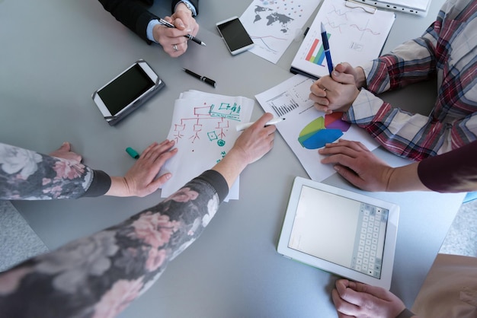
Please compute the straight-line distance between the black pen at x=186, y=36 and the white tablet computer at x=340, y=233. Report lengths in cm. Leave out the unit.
60.3
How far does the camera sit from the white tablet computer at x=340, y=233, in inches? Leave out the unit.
27.3
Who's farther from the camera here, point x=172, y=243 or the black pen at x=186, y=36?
black pen at x=186, y=36
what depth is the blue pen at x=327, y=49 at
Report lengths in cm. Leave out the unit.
76.8
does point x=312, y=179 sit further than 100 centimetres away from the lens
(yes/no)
no
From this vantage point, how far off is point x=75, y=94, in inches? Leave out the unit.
35.1
